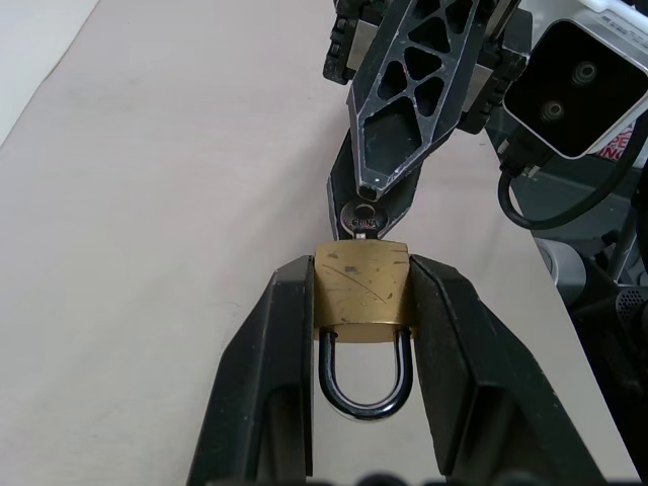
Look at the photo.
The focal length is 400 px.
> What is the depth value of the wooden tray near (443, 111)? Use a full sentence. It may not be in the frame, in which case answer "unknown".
unknown
> Under 100 mm from the camera, the spot at pixel (570, 362)?
No.
> Locate a key with one point. It may not be in the frame, in which case answer "unknown".
(362, 218)
